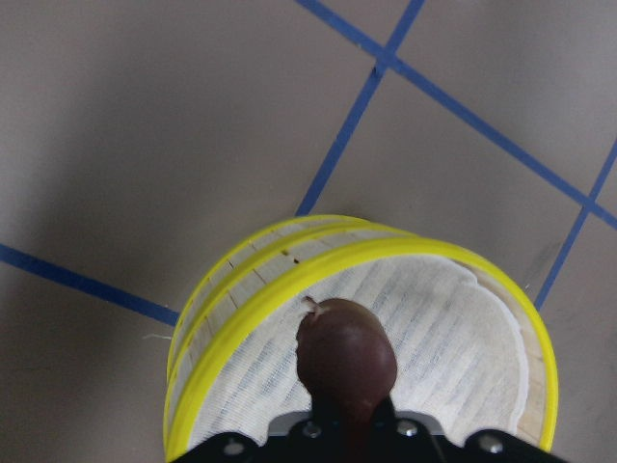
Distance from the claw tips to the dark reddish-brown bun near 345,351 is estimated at 1.6 inches.
